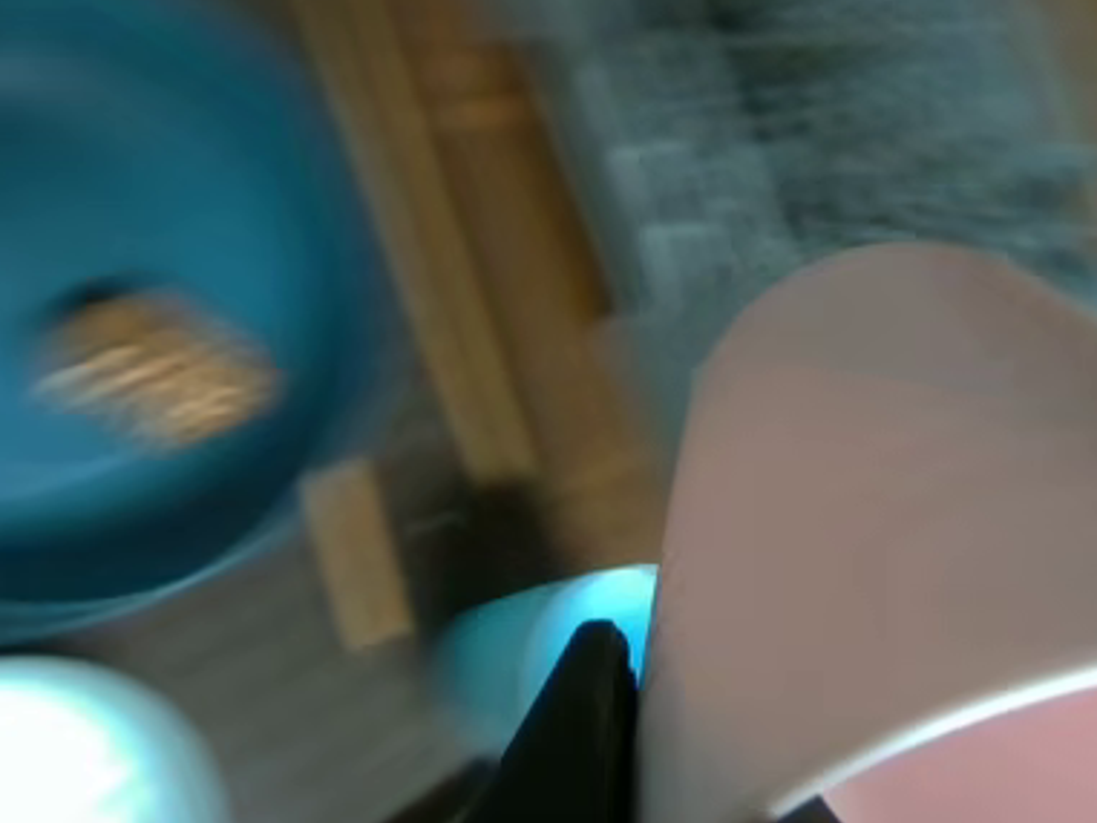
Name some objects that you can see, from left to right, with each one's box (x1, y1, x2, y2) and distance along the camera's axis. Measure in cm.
wooden stick: [302, 458, 415, 650]; 36.2 cm
light blue cup: [438, 564, 656, 754]; 33.1 cm

